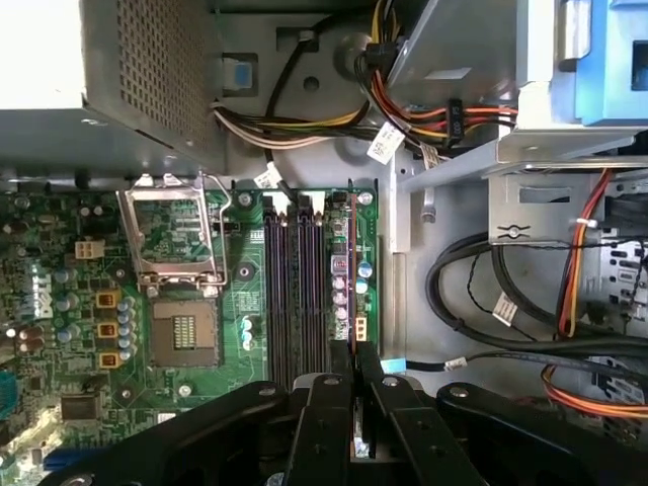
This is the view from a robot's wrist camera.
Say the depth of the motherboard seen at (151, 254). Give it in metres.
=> 0.238
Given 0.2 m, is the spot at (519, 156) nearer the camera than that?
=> Yes.
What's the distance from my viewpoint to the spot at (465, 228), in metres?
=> 0.256
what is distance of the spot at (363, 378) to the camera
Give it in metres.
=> 0.128
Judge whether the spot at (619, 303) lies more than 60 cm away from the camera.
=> No.
